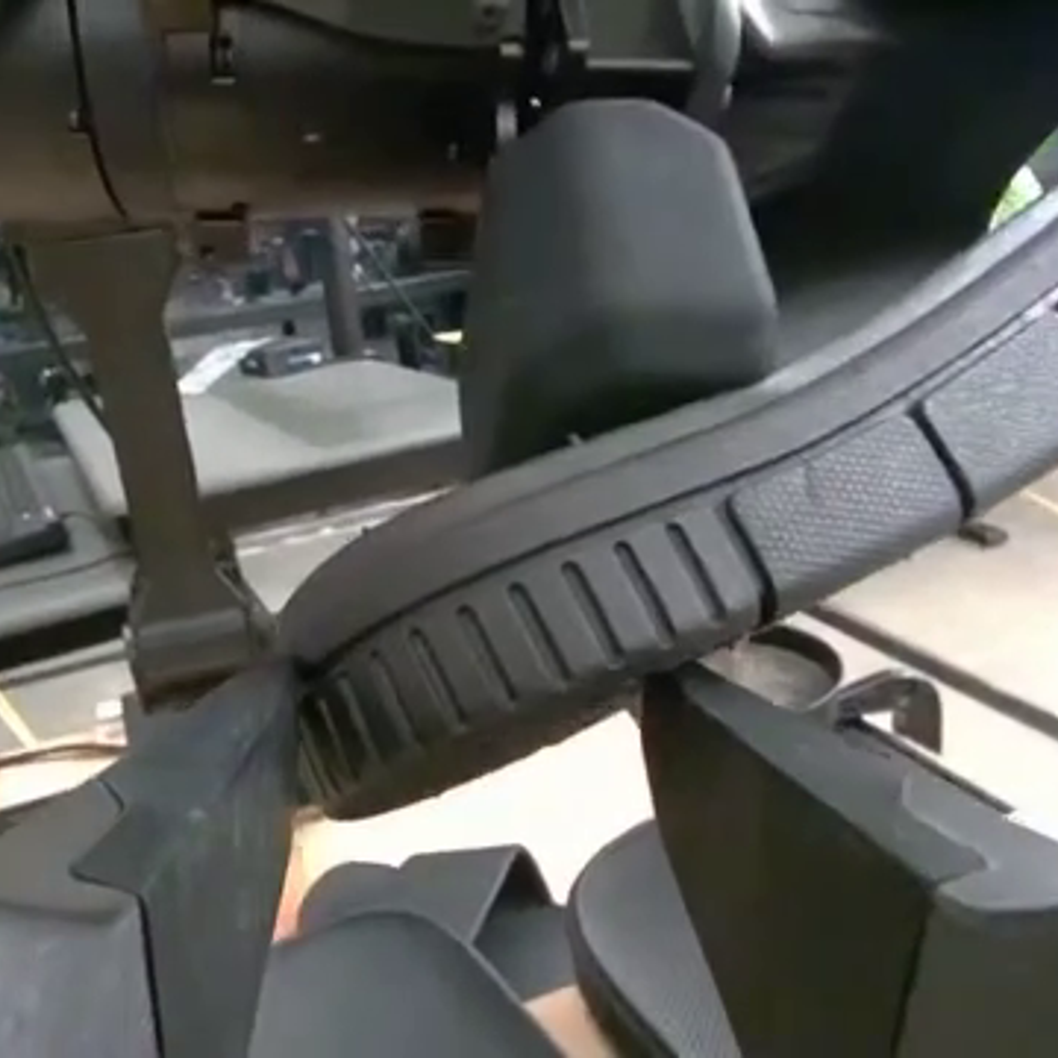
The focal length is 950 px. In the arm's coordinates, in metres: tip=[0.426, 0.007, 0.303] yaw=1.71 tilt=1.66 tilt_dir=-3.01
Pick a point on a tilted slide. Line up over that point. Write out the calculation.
Tilted slide: at (612, 615)
Spot straight below the gripper: (483, 689)
Gap right in the image ≈ 0.013 m
Gap up in the image ≈ -0.010 m (measured in the arm's xy plane; from this camera angle, the point appears above the landing spot)
Image right, in the arm's axes = (cos(yaw), sin(yaw)) = (cos(1.71), sin(1.71)) = (-0.139, 0.990)
Image up, in the arm's axes = (-sin(yaw), cos(yaw)) = (-0.990, -0.139)
Move = gap right × image right + gap up × image up = 0.013 × (-0.139, 0.990) + (-0.010) × (-0.990, -0.139) = (0.008, 0.014) m
Goal = tip + move = (0.426, 0.007) + (0.008, 0.014) = (0.434, 0.021) m
Distance to move = √(0.008² + 0.014²) = 0.016 m
Lined up to begin with (within 0.02 m)? 0.016 < 0.02, so yes
